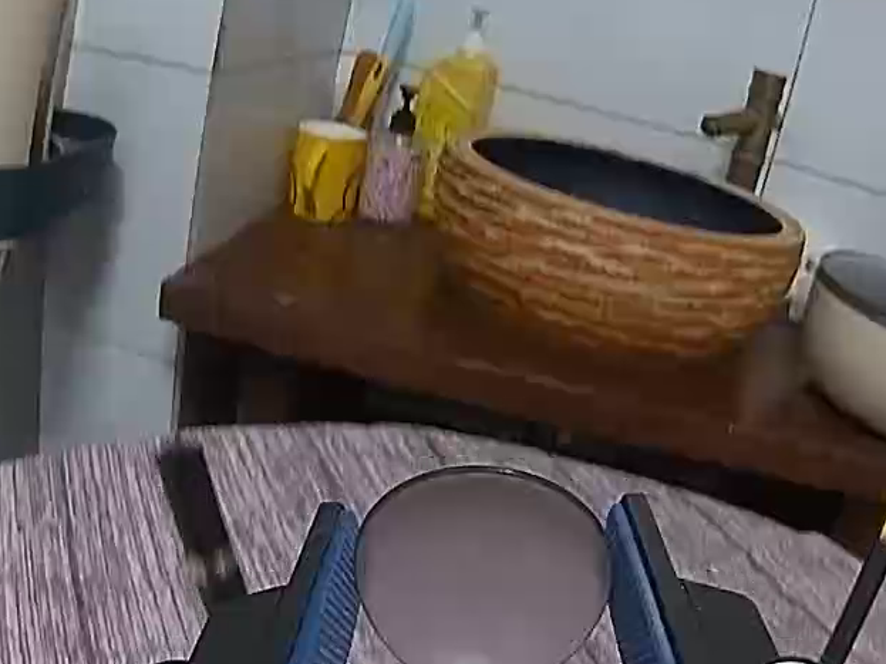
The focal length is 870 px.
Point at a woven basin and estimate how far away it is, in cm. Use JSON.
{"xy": [617, 250], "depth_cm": 72.3}
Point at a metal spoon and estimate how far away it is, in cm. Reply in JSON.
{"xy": [482, 565], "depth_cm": 12.1}
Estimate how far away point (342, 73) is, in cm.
112.2
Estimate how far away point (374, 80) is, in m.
1.06
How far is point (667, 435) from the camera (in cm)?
72.6
